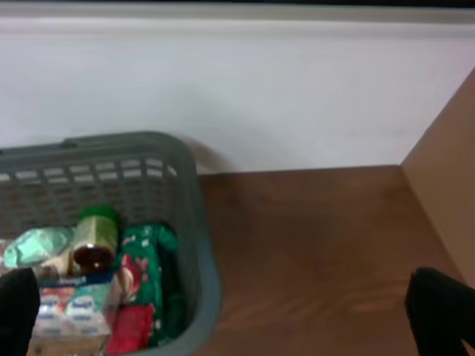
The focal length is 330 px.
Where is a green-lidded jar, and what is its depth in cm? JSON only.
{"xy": [98, 225], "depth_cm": 51.5}
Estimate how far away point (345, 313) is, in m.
0.611
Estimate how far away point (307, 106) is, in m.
0.658
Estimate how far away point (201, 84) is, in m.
0.586
